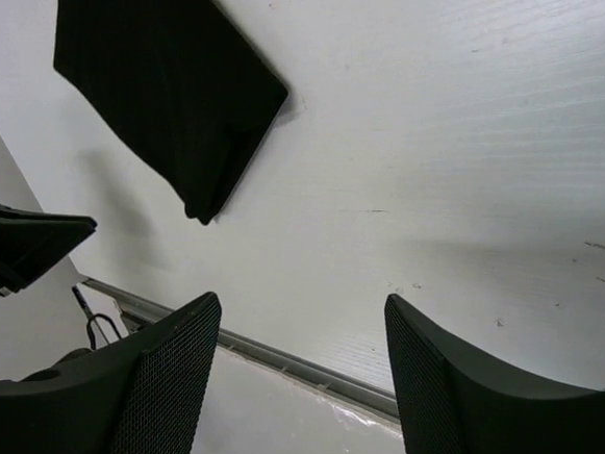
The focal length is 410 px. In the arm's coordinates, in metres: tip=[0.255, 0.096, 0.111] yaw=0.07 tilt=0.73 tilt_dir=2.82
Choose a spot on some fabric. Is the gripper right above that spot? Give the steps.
Fabric: pixel (166, 68)
Going straight down, the gripper lands at: (431, 199)
Gap right in the image: about -0.212 m
Gap up in the image: about 0.038 m
Image right, in the arm's axes = (cos(yaw), sin(yaw)) = (cos(0.07), sin(0.07)) = (0.998, 0.070)
Image up, in the arm's axes = (-sin(yaw), cos(yaw)) = (-0.070, 0.998)
Move = gap right * image right + gap up * image up = -0.212 * (0.998, 0.070) + 0.038 * (-0.070, 0.998) = (-0.214, 0.023) m
New position = tip + move = (0.255, 0.096) + (-0.214, 0.023) = (0.041, 0.119) m
Distance to move = sqrt((-0.214)^2 + 0.023^2) = 0.215 m
Lined up (within 0.02 m)? 0.215 >= 0.02, so no
